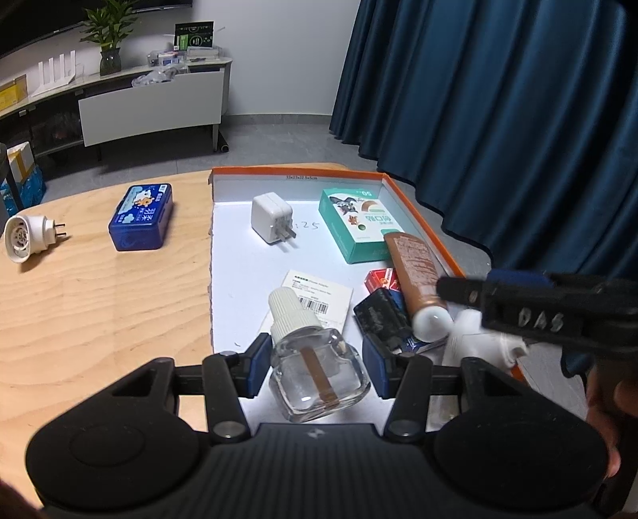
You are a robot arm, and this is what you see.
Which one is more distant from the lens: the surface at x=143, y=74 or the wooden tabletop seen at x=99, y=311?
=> the surface at x=143, y=74
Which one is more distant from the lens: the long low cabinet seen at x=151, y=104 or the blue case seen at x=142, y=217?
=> the long low cabinet
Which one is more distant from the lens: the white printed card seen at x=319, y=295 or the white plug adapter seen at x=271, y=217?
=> the white plug adapter
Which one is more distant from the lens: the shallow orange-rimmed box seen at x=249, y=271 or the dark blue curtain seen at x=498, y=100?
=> the dark blue curtain
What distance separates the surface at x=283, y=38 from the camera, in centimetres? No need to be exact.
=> The camera is 122cm from the surface at x=283, y=38.
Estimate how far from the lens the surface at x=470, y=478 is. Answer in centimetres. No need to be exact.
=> 4cm.
